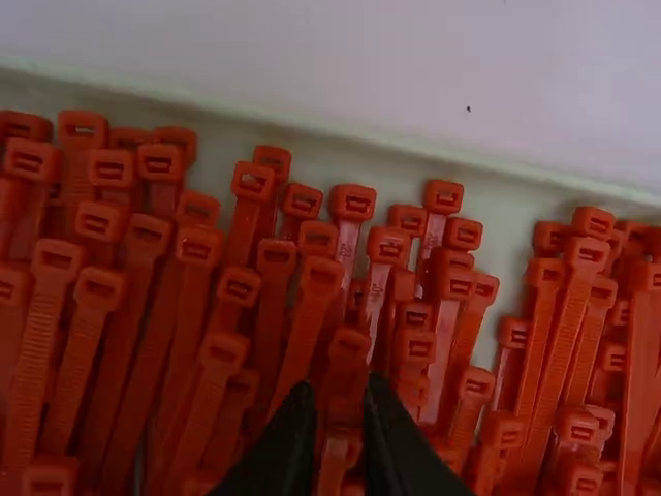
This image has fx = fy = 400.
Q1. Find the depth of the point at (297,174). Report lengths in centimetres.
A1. 10.2

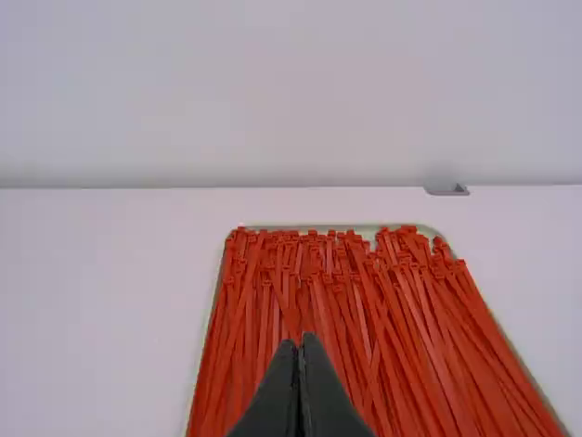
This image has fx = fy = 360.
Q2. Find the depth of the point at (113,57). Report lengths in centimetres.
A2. 48.7

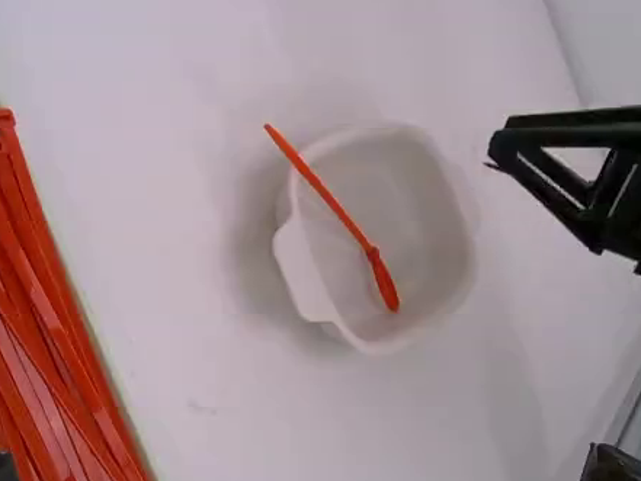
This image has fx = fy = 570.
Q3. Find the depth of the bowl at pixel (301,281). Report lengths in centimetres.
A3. 31.9

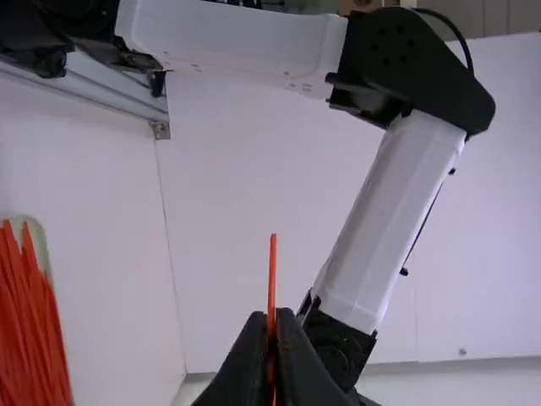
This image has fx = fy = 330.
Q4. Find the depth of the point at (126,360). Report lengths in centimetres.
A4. 58.9

